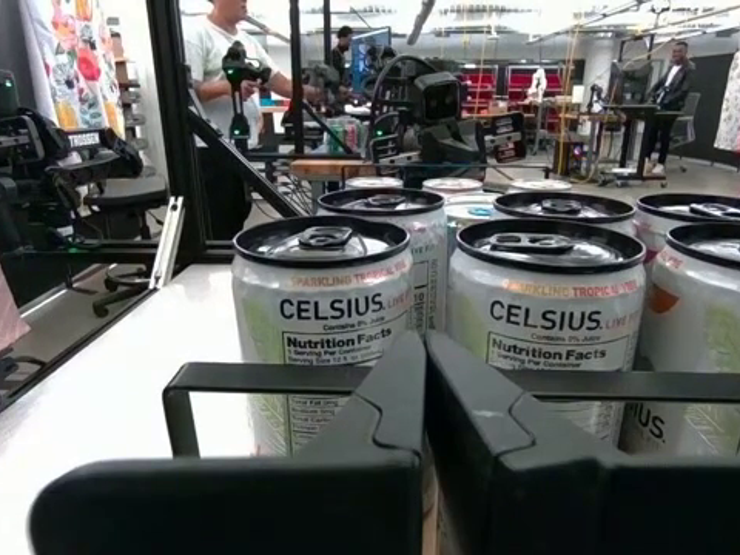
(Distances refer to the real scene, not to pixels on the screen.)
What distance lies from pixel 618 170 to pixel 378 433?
579.2cm

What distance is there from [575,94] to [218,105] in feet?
12.74

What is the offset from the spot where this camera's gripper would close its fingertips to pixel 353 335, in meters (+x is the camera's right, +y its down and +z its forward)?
(-0.015, -0.003, 0.028)

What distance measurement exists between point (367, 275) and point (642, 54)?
18.805ft

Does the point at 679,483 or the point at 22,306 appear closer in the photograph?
the point at 679,483

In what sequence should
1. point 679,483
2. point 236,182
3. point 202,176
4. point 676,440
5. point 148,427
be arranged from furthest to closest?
1. point 236,182
2. point 202,176
3. point 148,427
4. point 676,440
5. point 679,483

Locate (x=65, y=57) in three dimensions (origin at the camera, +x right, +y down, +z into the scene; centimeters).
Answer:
(-182.2, -131.6, 296.0)

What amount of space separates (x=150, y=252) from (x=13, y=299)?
247.3 cm

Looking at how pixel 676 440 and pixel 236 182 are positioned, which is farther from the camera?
pixel 236 182

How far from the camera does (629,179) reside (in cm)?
517.7

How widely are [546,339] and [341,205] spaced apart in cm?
10.7

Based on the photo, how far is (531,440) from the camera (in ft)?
0.21

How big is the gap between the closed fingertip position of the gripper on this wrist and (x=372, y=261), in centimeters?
4.0

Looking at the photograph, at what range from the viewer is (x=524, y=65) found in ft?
15.87

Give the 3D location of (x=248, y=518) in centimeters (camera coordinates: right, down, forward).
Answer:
(-0.9, 1.7, 3.5)

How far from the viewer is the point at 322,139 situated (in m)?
2.65

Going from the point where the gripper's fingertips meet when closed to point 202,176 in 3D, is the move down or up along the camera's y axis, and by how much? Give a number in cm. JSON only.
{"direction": "up", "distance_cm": 18.9}

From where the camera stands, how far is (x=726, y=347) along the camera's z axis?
0.13 meters

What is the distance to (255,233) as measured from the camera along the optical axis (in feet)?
0.54

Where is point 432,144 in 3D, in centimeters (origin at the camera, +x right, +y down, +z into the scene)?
(6.7, -14.3, 53.7)

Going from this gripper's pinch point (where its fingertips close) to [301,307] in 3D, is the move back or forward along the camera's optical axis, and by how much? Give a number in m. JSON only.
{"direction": "forward", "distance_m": 0.026}

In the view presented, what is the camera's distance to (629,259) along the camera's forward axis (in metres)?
0.14

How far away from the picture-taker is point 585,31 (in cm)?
475.2

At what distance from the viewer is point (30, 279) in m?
3.01

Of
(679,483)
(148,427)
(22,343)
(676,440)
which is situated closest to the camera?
(679,483)

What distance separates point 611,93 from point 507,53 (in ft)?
3.54

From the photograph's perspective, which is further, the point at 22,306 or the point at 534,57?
the point at 534,57
